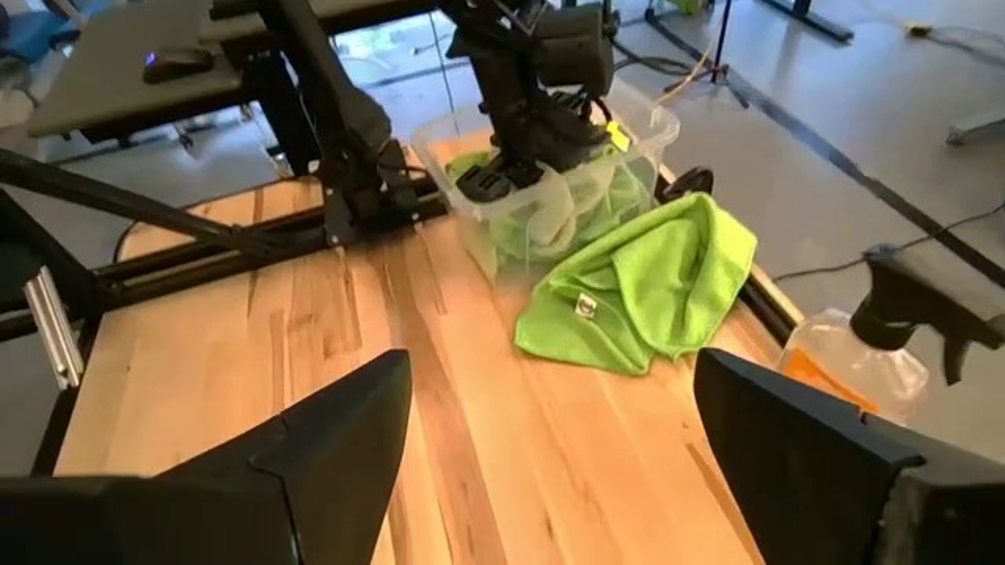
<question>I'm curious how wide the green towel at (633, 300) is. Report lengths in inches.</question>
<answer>about 5.9 inches</answer>
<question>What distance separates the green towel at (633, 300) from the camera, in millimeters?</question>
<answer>about 541 millimeters</answer>
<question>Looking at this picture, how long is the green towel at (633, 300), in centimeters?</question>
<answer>about 28.7 centimeters</answer>
